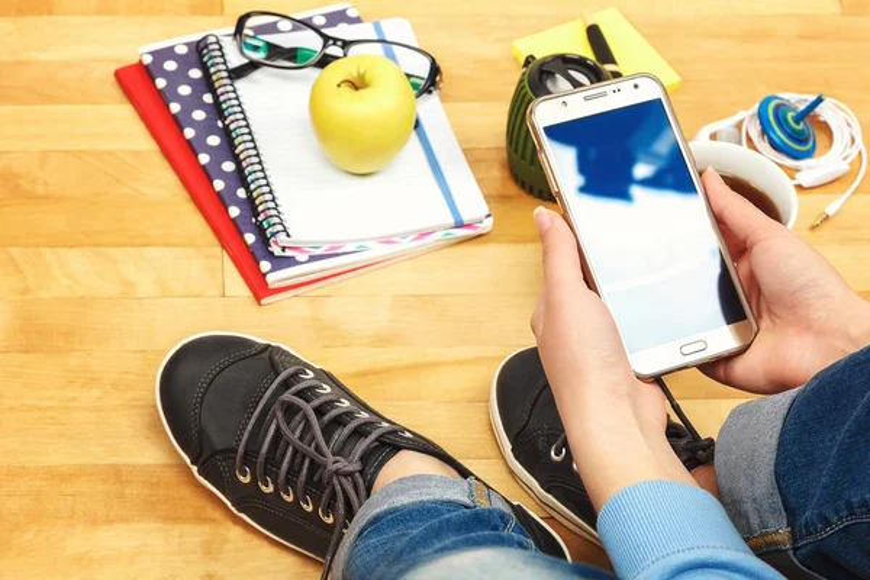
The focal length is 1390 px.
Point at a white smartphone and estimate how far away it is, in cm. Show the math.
Position in the image: (643, 222)
Opposite edges: (582, 89), (703, 361)
Size in pixels = sqrt((703 - 582)^2 + (361 - 89)^2) = 298 px
True size: about 16.1 cm
Distance = focal length * true size / size in pixels = 1390 * 16.1 / 298 = 75.1 cm
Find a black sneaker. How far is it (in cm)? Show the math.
Position in the image: (548, 442)
Opposite edges: (490, 402), (690, 469)
Size in pixels = sqrt((690 - 490)^2 + (469 - 402)^2) = 211 px
True size: about 12.1 cm
Distance = focal length * true size / size in pixels = 1390 * 12.1 / 211 = 79.7 cm
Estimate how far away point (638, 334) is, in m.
0.735
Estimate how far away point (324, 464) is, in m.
0.773
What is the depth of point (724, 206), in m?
0.754
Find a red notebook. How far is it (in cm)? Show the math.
Position in the image: (205, 190)
Opposite edges: (115, 71), (297, 292)
Size in pixels = sqrt((297 - 115)^2 + (292 - 71)^2) = 286 px
True size: about 17.8 cm
Distance = focal length * true size / size in pixels = 1390 * 17.8 / 286 = 86.5 cm
